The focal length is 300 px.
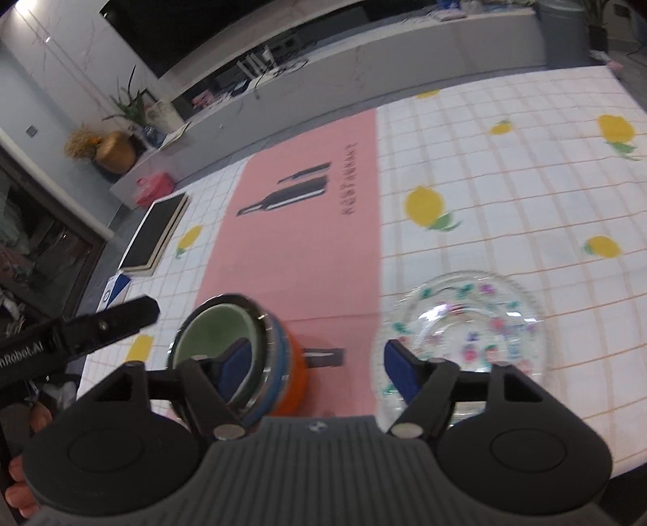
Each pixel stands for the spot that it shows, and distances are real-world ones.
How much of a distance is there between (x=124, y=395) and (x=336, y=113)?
65.08 inches

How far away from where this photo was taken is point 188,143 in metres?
1.732

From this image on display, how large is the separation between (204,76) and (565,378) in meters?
2.145

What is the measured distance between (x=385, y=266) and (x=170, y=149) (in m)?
1.976

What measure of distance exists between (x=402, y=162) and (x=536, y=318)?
1.027ft

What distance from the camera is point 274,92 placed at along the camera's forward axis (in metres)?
1.418

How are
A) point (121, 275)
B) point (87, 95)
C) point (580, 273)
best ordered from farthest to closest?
point (87, 95), point (121, 275), point (580, 273)

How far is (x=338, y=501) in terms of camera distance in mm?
38

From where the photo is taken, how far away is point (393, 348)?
0.120 m

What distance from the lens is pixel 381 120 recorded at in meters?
0.531

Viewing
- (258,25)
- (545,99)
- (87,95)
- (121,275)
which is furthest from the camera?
(87,95)

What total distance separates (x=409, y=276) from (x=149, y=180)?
2.195 m

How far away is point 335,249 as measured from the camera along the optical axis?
0.415 meters

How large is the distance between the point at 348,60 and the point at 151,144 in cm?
147.6

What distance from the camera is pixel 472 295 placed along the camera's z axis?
263 millimetres

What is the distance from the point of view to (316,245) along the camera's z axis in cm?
43.5

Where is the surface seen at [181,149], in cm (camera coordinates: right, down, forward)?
(-93.1, -82.4, 178.0)

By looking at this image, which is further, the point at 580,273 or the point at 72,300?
the point at 72,300

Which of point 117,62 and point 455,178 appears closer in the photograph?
point 455,178

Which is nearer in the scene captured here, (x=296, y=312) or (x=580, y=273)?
(x=580, y=273)

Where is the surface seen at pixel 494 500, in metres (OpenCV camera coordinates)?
(0.029, 0.038, 0.033)

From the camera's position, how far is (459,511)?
0.032 meters

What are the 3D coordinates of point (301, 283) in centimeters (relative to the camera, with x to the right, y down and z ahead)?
(-2.5, 1.6, 41.1)
